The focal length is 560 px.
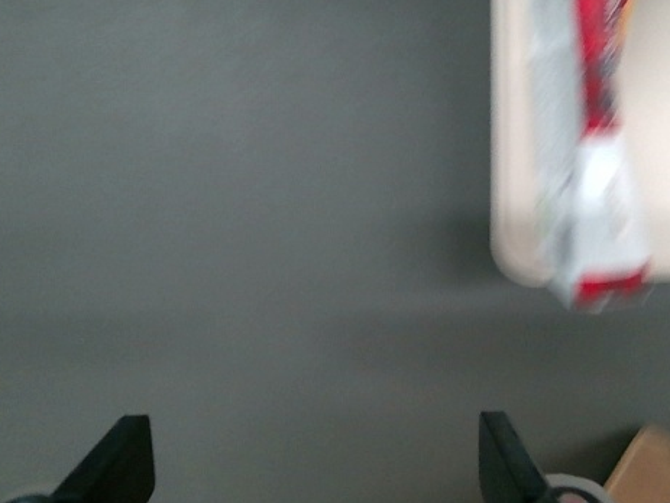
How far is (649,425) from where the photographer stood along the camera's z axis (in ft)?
1.391

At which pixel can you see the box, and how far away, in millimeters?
[596,88], 273 millimeters

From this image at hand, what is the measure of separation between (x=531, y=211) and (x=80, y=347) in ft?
1.163

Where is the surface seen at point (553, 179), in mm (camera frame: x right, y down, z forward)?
(134, -44, 338)

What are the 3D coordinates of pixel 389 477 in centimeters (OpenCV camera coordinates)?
(4.4, 18.1, 45.0)

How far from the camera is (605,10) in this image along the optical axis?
0.866ft

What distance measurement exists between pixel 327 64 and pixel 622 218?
212 mm

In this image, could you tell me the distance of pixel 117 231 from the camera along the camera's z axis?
41.7 cm

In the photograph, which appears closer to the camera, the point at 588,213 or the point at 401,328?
the point at 588,213

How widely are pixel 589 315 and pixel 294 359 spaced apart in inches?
8.76

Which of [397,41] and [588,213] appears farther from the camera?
[397,41]

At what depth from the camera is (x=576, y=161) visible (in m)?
0.290

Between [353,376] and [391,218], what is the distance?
126 mm

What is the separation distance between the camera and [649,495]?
382 millimetres

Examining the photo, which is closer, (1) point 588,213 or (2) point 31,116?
(1) point 588,213

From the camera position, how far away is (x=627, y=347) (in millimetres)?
412

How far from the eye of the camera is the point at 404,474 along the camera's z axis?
1.472ft

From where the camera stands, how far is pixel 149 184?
1.334ft
